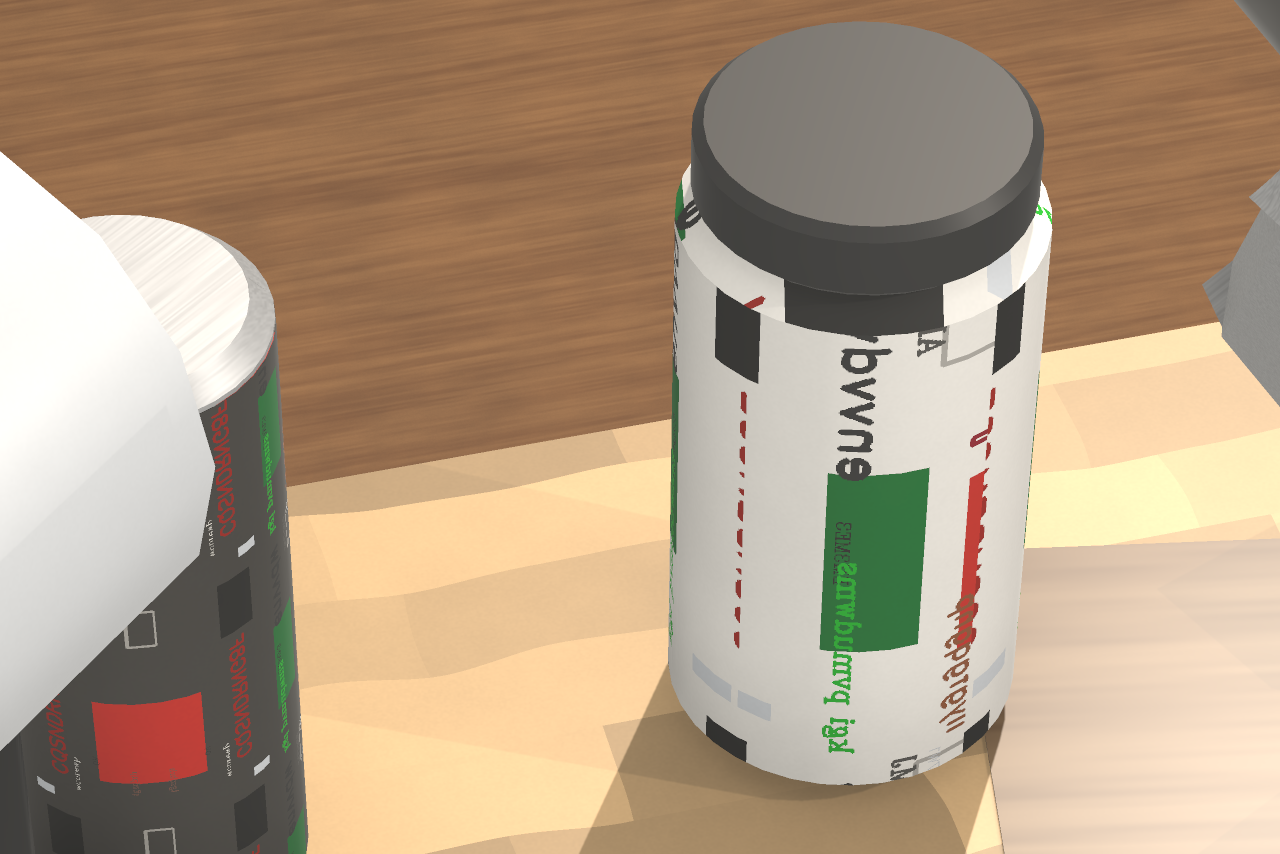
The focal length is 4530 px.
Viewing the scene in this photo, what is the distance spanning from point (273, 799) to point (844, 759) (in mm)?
107

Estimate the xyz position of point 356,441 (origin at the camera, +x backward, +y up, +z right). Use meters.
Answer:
(-2.058, -0.007, -0.129)

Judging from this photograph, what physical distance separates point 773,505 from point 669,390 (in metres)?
1.294

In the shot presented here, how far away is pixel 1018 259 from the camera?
771 millimetres

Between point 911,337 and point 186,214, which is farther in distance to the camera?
point 186,214

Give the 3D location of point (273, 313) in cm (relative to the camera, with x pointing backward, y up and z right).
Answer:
(-74.1, 1.9, -6.0)

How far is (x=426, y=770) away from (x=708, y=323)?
0.118 metres

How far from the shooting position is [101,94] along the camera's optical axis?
7.367 feet

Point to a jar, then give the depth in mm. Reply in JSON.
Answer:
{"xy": [854, 399], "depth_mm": 769}

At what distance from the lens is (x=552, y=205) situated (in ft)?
7.164

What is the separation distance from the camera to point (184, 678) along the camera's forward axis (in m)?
0.761

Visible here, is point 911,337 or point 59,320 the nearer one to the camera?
point 59,320

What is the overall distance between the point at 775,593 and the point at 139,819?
11.9 centimetres

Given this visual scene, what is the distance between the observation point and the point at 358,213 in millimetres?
2178

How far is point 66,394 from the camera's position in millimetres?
629

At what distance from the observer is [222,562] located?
0.749m

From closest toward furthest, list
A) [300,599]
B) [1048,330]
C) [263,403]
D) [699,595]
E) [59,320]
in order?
1. [59,320]
2. [263,403]
3. [699,595]
4. [300,599]
5. [1048,330]

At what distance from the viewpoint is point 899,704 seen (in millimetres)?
821
